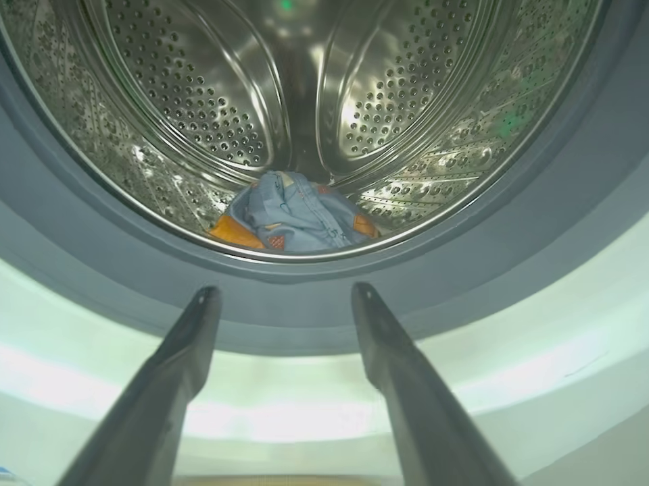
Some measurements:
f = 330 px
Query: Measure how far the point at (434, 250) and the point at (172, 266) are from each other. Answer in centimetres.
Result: My estimate is 16.0 centimetres.
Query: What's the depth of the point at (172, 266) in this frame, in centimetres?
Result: Its depth is about 18.8 centimetres.
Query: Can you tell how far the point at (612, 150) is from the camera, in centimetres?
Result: Roughly 15.7 centimetres.
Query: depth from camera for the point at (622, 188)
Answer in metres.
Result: Roughly 0.155 metres.
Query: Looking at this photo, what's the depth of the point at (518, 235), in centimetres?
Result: Roughly 18.3 centimetres.
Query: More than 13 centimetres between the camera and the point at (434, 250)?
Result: Yes.
